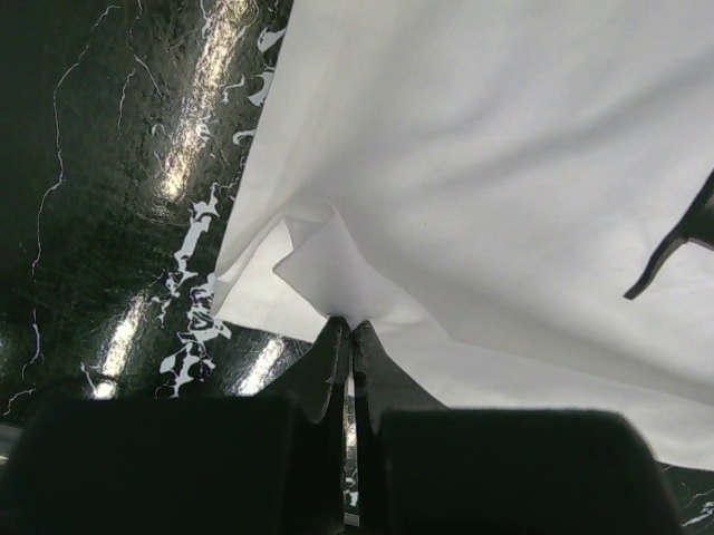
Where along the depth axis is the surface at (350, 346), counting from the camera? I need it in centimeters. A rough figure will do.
It's about 12cm away.
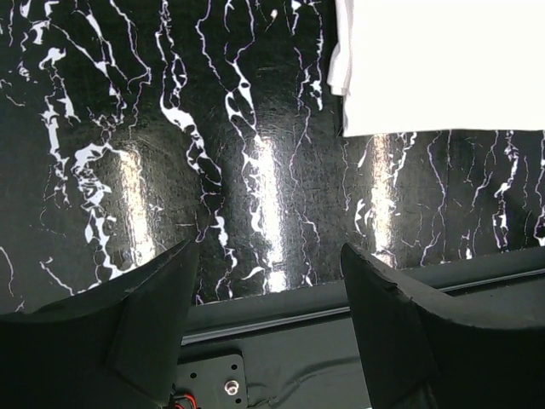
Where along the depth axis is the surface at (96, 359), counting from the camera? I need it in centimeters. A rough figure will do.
It's about 7cm away.
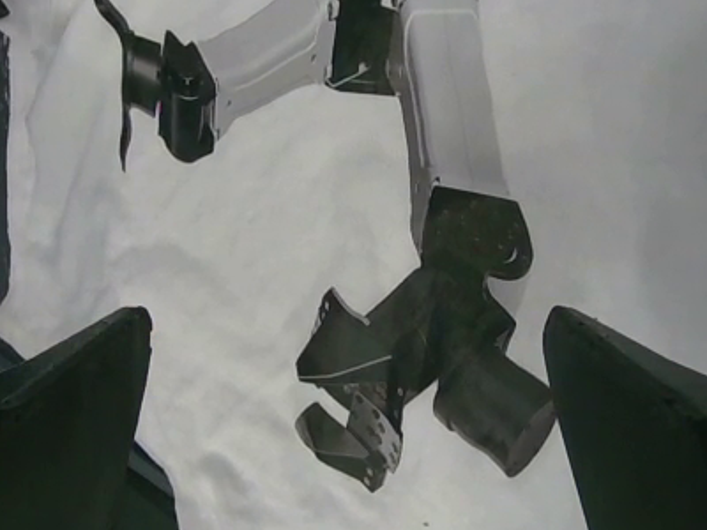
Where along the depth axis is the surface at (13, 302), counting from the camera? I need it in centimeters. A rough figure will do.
It's about 60cm away.
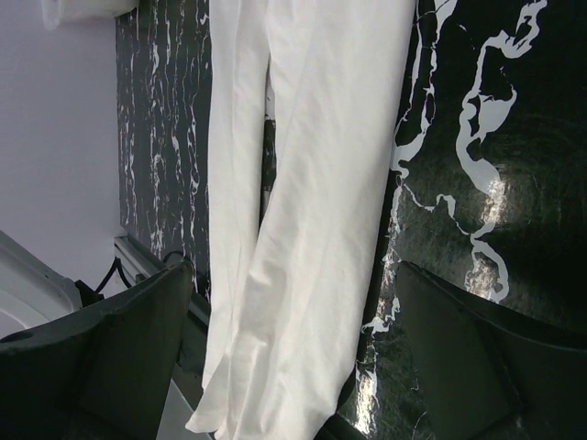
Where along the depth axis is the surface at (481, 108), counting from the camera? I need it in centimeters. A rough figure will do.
It's about 16cm away.
